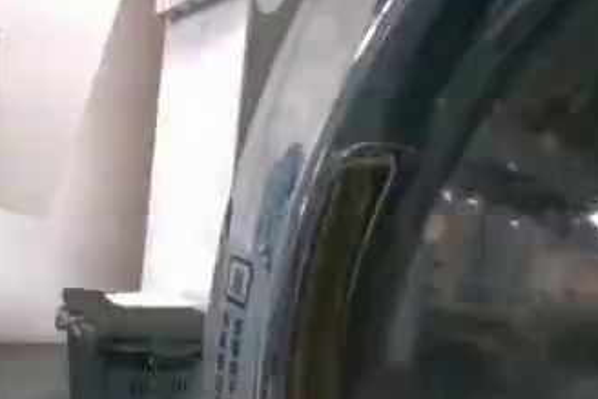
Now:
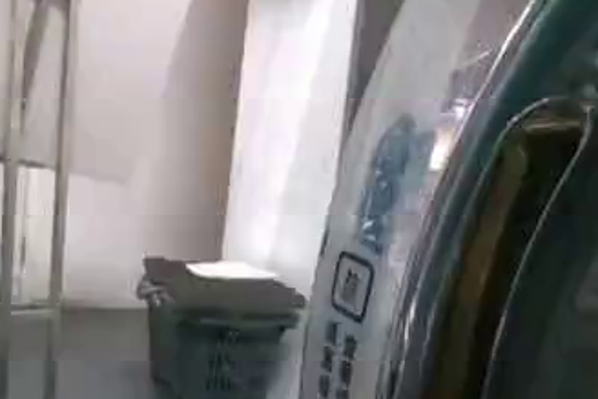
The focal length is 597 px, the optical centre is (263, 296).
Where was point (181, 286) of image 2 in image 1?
[100, 315]
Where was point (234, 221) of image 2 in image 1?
[153, 251]
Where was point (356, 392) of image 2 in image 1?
[228, 363]
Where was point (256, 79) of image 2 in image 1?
[172, 115]
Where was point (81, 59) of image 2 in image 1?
out of view
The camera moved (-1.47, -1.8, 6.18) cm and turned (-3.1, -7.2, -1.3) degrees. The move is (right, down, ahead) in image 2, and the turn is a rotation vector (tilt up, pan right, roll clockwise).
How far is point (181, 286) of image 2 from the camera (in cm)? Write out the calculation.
Same point in image 1: (100, 315)
Lens distortion: small
Corrected for the turn = (100, 315) rotated by (3.1, 7.2, 1.3) degrees = (178, 280)
Shift in y = 280 − 286 = -6 px, too small to triangulate
Depth by eye ≈ 155.1 cm
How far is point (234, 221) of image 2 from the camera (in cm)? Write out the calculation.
Same point in image 1: (153, 251)
Lens distortion: small
Corrected for the turn = (153, 251) rotated by (3.1, 7.2, 1.3) degrees = (230, 218)
Shift in x = 230 − 234 = -4 px, too small to triangulate
Depth by eye ≈ 197.8 cm
